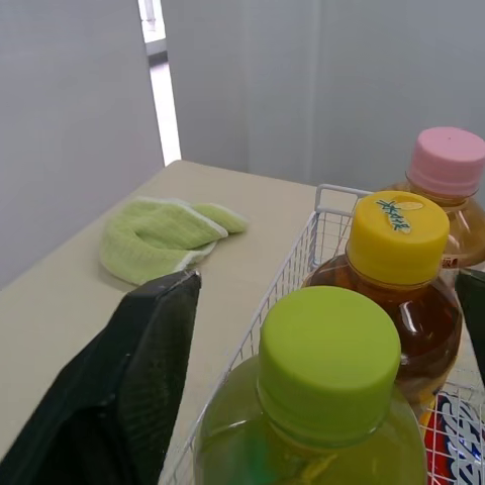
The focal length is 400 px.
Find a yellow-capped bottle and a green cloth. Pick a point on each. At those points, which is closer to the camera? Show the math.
Yellow-capped bottle: pixel (390, 263), depth ≈ 12.0 cm
Green cloth: pixel (157, 237), depth ≈ 51.5 cm
Depths: 12.0 < 51.5
Answer: yellow-capped bottle
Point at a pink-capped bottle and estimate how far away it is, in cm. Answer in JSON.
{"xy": [451, 156], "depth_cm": 15.6}
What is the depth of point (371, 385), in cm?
7.1
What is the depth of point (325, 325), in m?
0.08
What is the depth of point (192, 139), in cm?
90.4
